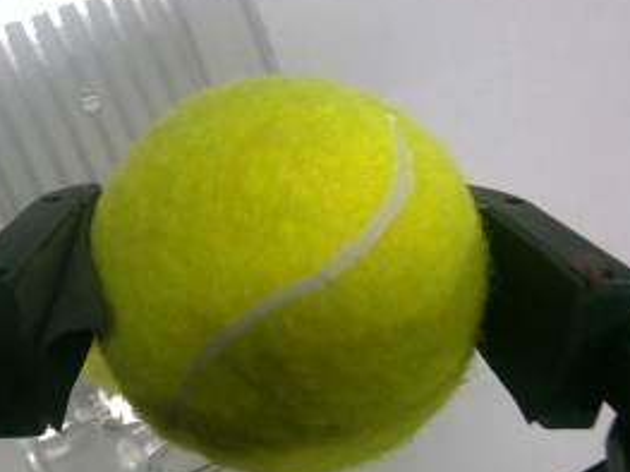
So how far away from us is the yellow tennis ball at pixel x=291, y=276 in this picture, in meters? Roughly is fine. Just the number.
0.06
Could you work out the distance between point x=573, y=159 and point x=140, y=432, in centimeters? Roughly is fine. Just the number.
24
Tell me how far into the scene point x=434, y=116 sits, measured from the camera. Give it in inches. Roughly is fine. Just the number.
9
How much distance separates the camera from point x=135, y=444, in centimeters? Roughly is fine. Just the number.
20
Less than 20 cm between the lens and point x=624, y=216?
no
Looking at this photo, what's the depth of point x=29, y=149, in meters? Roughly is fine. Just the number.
0.18
